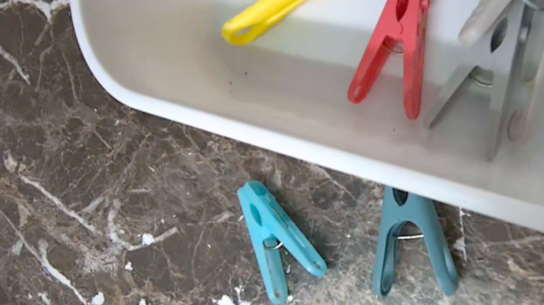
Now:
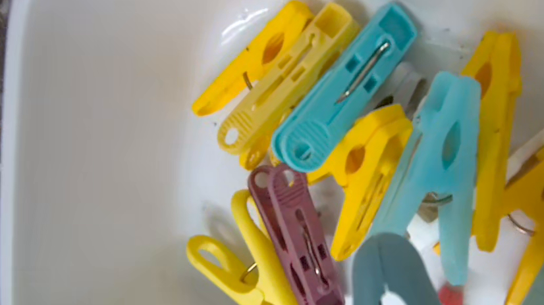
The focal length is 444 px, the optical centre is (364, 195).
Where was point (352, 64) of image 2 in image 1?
out of view
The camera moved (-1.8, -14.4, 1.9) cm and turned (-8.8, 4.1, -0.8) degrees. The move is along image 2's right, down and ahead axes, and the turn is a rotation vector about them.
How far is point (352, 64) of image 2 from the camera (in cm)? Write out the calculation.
Match in image 1: out of view, so can't triangulate
Estimated depth ~ 12.9 cm
